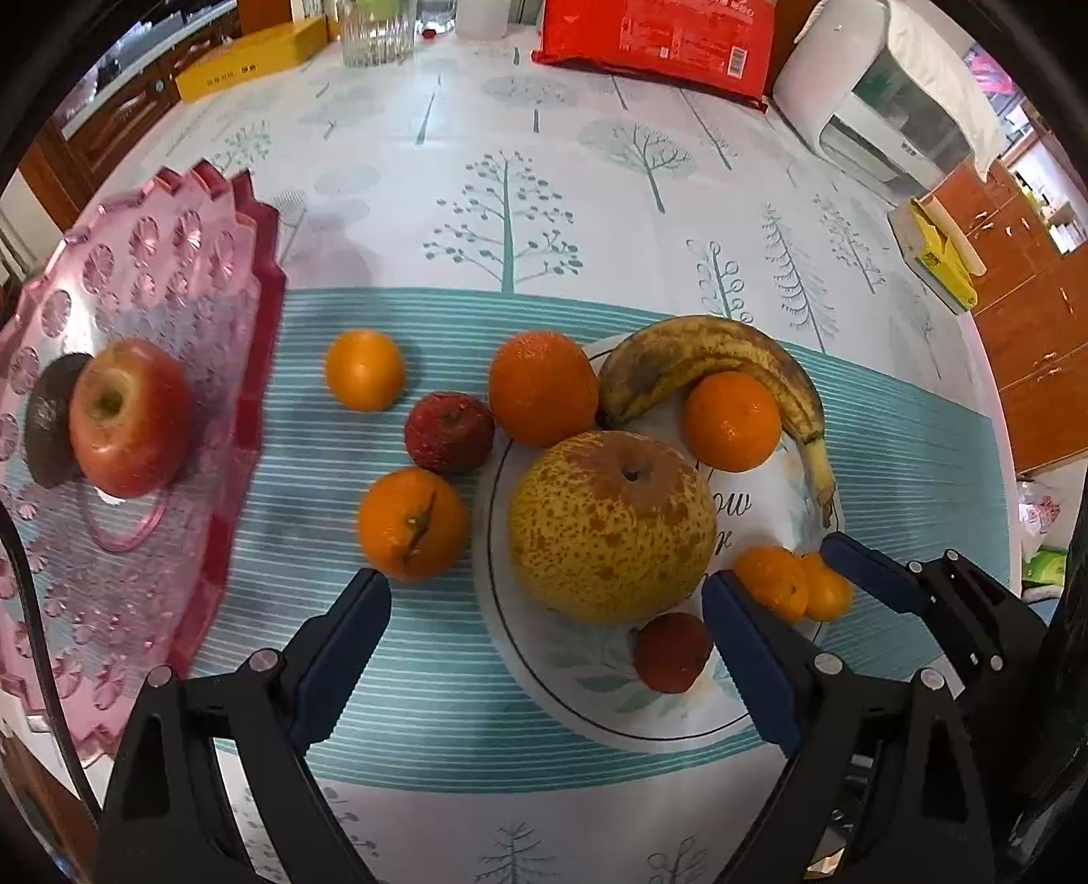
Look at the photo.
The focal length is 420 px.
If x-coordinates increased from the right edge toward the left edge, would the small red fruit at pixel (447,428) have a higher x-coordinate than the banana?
yes

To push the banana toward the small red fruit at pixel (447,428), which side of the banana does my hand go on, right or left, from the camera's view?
right

